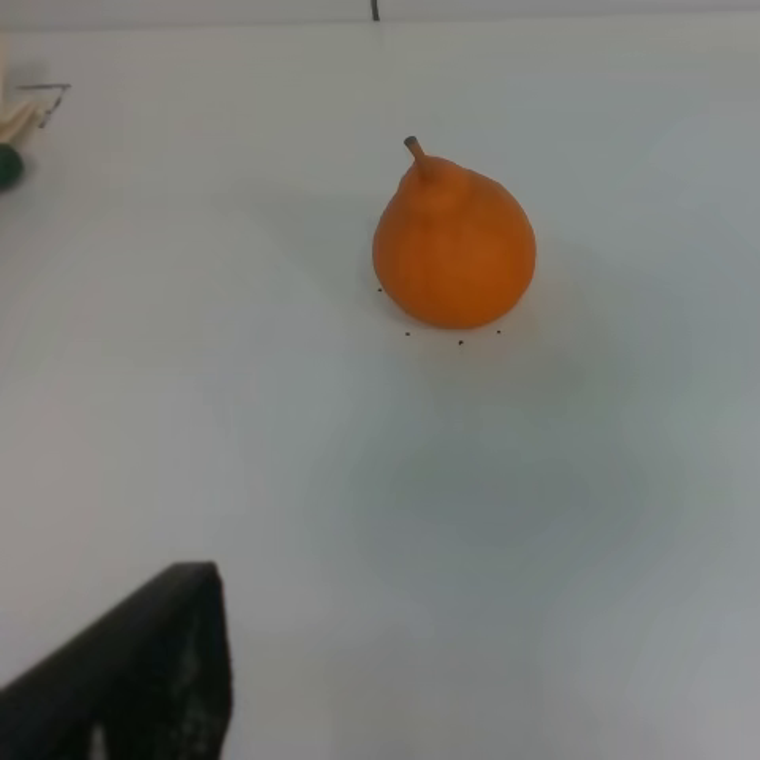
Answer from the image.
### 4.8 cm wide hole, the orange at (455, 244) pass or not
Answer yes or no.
No.

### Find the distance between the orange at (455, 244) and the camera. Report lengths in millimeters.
449 mm.

